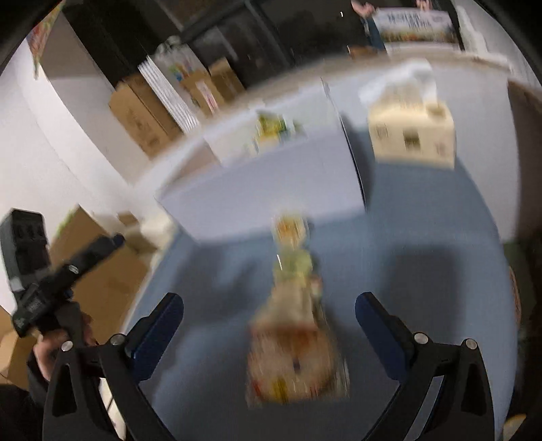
Q1. Where along the depth axis is the blurred snack packet located at (295, 359), counting from the camera, in metres? Tell me briefly. Write none for anything that's not in the picture.
A1. Depth: 0.149 metres.

